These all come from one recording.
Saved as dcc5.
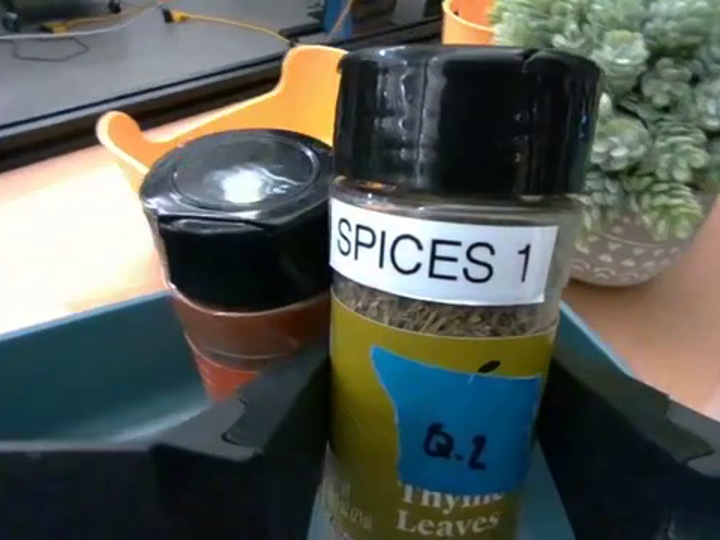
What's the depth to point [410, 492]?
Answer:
0.082 metres
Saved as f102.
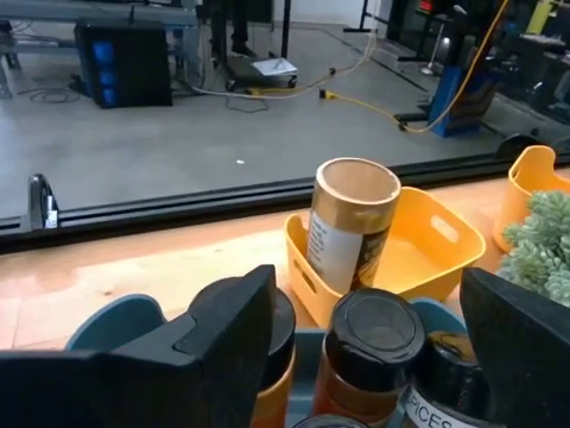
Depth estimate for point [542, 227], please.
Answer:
0.244 metres
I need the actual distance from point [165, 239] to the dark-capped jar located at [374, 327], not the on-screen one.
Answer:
0.248 metres
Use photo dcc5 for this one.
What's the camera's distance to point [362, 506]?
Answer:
0.087 metres
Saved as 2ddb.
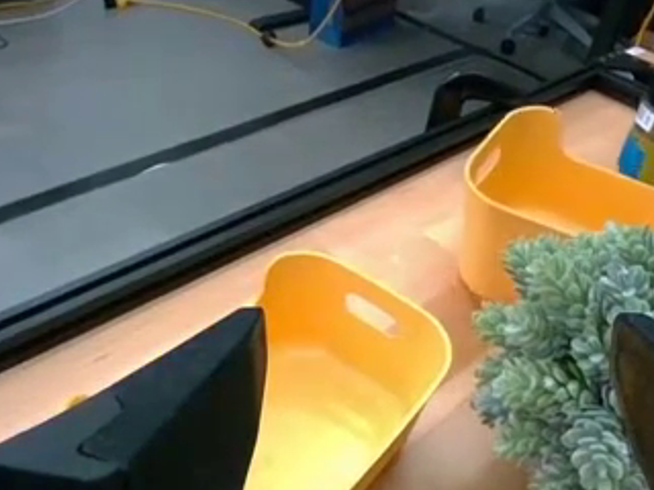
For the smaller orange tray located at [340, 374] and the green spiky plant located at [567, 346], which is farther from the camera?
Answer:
The smaller orange tray
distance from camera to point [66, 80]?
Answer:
2.365 metres
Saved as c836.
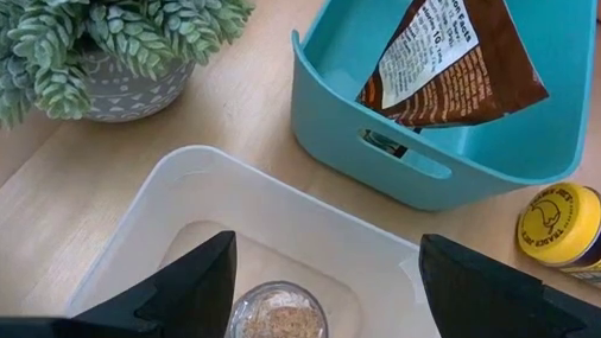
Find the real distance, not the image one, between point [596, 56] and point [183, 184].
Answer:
0.388 metres
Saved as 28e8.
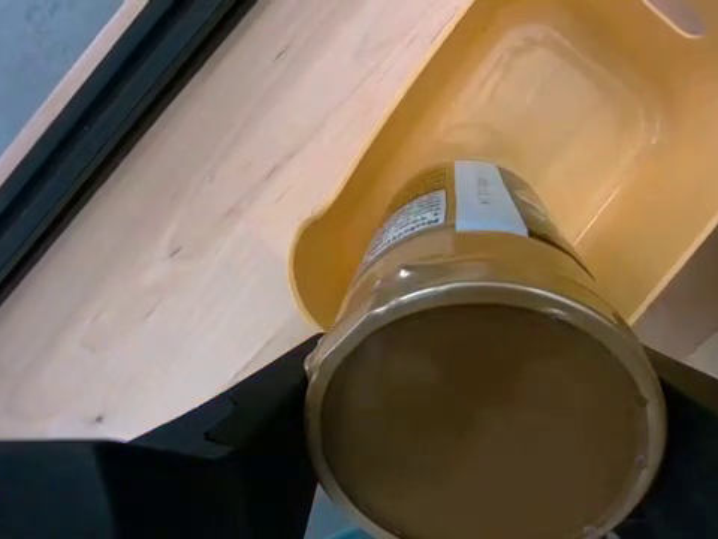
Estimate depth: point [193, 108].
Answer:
0.206 metres
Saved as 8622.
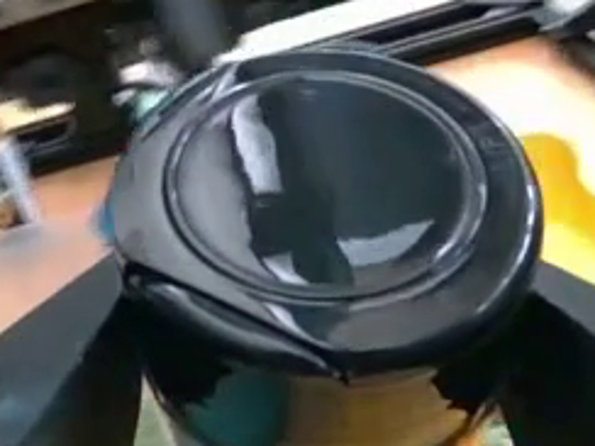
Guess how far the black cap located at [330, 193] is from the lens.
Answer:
0.080 metres
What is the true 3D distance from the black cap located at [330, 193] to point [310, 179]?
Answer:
0.003 metres
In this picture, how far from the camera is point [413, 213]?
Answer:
0.079 metres
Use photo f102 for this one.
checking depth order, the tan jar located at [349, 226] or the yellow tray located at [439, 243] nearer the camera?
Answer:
The tan jar
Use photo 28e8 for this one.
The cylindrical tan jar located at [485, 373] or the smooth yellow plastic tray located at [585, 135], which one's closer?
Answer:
The cylindrical tan jar
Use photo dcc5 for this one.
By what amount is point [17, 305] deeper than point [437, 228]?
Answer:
0.136 metres
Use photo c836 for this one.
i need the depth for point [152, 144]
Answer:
0.222 metres
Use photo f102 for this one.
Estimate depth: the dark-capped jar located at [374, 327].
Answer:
0.170 metres
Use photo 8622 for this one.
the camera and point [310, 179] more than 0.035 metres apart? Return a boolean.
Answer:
True
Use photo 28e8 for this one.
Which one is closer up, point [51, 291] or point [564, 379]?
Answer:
Point [564, 379]
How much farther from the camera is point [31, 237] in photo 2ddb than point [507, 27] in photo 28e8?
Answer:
1.514 metres
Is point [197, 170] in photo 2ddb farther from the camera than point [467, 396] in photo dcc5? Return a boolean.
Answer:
True
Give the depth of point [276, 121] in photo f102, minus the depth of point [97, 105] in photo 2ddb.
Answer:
0.491 metres
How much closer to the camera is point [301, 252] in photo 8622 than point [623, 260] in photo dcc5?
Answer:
0.144 metres
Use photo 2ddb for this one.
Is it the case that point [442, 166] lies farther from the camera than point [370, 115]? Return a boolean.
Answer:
False
